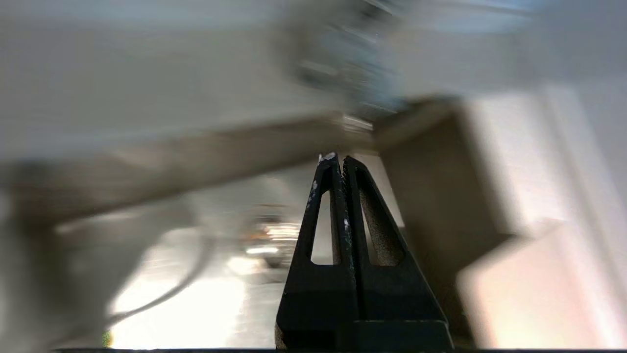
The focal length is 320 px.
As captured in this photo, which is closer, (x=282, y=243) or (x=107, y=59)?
(x=107, y=59)

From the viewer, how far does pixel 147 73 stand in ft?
0.79

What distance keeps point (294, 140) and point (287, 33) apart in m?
0.14

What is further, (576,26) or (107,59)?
(576,26)

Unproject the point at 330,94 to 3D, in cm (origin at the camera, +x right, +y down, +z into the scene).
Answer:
(1.6, -8.7, 32.4)

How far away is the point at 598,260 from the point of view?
500 mm

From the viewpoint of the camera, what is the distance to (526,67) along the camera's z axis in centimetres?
51.6

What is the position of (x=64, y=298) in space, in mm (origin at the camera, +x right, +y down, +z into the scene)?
(-267, 125, 338)

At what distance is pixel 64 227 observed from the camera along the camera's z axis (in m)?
0.36

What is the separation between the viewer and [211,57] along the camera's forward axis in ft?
0.89

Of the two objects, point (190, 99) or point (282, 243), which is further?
point (282, 243)

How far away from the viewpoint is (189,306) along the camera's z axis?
408mm

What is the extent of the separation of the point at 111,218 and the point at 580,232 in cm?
68.0

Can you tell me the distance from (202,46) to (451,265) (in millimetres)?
481

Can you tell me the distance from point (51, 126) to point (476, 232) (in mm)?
511

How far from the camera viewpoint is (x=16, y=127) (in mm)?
193

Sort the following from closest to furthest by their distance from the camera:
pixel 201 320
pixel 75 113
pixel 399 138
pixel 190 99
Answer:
pixel 75 113, pixel 190 99, pixel 201 320, pixel 399 138

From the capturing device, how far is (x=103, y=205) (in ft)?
1.17

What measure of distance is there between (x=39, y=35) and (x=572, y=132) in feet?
2.14

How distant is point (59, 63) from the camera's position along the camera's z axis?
0.699 ft

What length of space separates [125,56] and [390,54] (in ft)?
0.93

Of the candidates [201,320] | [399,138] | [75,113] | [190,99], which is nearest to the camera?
[75,113]

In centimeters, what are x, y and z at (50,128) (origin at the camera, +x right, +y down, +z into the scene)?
(-16.8, -3.4, 20.2)
